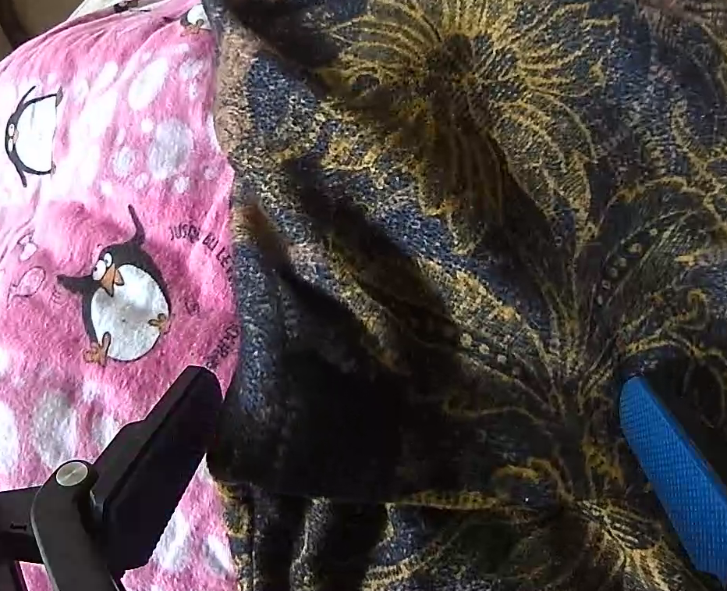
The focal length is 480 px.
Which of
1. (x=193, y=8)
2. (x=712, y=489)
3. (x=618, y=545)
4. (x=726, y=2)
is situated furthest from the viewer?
(x=193, y=8)

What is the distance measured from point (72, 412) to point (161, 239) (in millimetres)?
66

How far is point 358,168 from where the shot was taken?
113 millimetres

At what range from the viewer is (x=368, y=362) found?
4.14 inches

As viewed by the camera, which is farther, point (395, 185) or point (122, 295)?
point (122, 295)

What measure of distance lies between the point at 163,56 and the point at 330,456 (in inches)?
6.56

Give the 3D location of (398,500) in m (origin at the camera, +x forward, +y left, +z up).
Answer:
(0.099, -0.007, -0.045)

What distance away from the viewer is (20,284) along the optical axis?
0.497 feet

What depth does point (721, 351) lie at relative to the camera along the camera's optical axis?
10.2 centimetres

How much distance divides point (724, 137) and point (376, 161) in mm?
104

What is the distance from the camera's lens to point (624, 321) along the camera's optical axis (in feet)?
0.353

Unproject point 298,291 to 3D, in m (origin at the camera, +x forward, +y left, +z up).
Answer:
(0.110, 0.015, 0.001)

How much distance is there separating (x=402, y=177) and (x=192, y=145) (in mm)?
92

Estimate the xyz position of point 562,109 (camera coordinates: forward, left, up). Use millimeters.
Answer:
(117, -54, 51)

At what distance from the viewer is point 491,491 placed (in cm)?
9.9

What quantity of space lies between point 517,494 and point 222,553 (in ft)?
0.262

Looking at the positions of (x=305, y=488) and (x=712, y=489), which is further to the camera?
(x=305, y=488)

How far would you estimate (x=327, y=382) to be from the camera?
0.102 m

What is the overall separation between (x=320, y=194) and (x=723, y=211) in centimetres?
11.5

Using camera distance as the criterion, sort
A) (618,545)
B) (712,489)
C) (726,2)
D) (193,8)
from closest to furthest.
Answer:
(712,489)
(618,545)
(726,2)
(193,8)

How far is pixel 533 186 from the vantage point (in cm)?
11.7

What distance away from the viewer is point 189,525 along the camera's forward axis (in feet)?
0.386

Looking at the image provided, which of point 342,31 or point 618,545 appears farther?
point 342,31
